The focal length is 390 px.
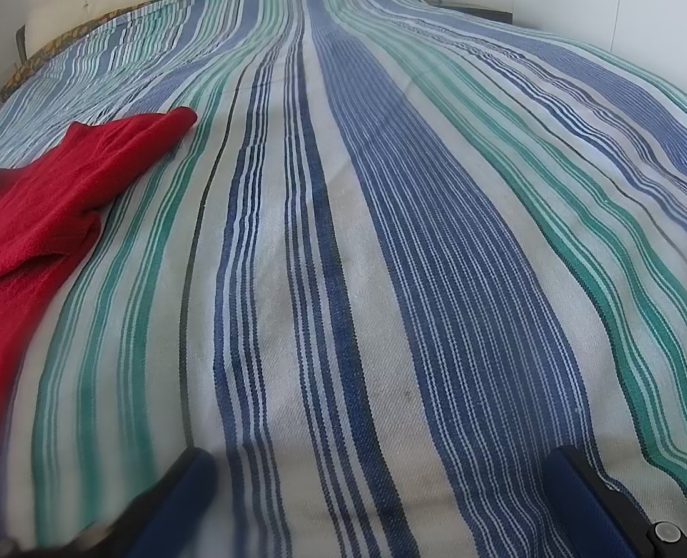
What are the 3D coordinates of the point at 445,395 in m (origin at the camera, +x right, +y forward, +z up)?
(0.028, 0.098, -0.031)

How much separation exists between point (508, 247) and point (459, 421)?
7.3 centimetres

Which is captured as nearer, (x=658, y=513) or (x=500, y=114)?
(x=658, y=513)

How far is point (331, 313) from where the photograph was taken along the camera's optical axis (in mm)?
120

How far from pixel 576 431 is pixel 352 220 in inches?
4.39

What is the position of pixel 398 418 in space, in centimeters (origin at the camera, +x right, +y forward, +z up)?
(1.4, 9.4, -3.6)

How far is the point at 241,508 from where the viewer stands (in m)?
0.082

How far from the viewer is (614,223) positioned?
0.143 m

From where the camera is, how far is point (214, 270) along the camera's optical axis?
141 mm

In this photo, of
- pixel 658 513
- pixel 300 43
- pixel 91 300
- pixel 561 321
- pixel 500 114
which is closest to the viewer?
pixel 658 513

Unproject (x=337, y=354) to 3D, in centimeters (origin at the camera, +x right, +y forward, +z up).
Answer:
(-0.2, 10.9, -2.2)

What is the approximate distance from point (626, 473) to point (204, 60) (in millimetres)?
649

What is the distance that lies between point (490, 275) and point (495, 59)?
296 millimetres

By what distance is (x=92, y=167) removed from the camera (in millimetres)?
228

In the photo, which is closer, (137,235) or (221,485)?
(221,485)

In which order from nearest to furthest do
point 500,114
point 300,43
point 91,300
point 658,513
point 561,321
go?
1. point 658,513
2. point 561,321
3. point 91,300
4. point 500,114
5. point 300,43

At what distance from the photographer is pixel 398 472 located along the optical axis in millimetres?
85

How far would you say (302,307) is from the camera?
123 millimetres

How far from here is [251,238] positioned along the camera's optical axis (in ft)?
0.500

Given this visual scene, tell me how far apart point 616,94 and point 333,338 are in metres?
0.312

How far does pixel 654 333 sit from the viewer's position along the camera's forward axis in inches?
4.15

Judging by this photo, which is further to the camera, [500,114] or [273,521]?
[500,114]

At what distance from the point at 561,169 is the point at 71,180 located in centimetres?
31.6
